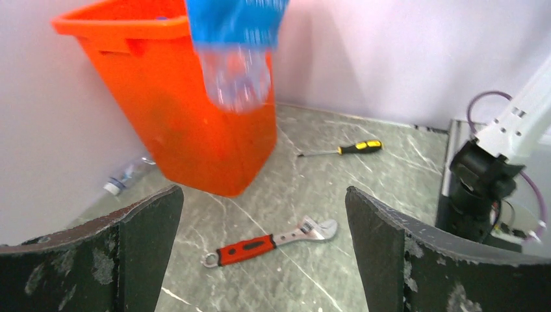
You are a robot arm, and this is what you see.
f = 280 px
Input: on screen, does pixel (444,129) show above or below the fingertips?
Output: above
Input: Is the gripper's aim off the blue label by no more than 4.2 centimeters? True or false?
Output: false
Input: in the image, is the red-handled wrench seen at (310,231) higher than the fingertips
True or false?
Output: false
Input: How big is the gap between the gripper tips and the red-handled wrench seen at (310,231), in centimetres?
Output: about 39.9 centimeters
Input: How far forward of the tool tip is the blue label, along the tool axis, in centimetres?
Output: about 7.9 centimeters
